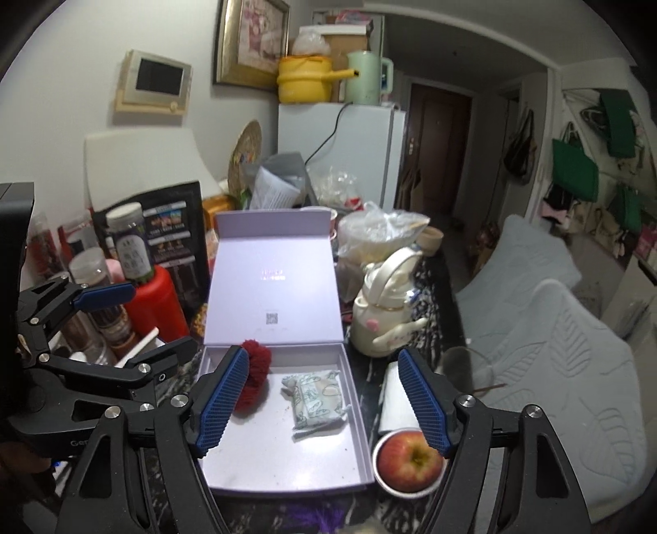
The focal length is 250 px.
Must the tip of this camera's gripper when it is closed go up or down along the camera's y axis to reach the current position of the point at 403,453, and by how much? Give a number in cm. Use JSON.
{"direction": "down", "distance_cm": 15.4}

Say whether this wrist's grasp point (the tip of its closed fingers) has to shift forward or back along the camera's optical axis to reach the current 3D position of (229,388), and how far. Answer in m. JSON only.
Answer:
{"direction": "back", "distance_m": 0.039}

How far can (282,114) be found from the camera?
863 millimetres

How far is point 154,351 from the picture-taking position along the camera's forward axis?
0.374 ft

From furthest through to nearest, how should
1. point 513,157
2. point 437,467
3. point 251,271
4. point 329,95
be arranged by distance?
point 513,157
point 329,95
point 251,271
point 437,467

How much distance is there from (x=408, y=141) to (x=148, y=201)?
3.704m

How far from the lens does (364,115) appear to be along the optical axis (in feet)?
2.630

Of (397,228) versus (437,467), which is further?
(397,228)

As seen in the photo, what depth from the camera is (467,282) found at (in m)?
2.027

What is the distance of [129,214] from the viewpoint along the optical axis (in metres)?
0.263

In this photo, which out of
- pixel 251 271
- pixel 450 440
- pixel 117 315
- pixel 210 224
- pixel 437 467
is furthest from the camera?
pixel 210 224

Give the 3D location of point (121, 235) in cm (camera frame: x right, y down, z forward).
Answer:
(-28.2, -6.2, 26.6)

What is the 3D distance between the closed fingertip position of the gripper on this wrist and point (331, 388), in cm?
22.9

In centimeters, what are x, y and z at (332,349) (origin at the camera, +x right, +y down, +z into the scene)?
(1.5, 11.0, 39.2)

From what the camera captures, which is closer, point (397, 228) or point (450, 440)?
point (450, 440)

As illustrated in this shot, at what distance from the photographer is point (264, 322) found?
392 mm

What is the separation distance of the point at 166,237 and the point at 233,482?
0.412 meters

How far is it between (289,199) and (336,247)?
0.176 meters

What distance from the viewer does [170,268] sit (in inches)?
16.24

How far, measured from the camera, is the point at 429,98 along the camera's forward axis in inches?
105.22

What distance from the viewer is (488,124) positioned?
2.236m

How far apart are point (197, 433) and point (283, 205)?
550 mm

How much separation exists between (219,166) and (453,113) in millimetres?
3547

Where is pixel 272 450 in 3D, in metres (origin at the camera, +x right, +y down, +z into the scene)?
(-0.069, 0.232, 0.283)

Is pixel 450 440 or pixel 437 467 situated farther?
pixel 437 467

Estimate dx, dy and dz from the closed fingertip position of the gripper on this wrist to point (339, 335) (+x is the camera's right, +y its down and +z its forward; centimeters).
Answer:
(2.4, 5.0, 26.5)

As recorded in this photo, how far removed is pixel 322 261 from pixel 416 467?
369mm
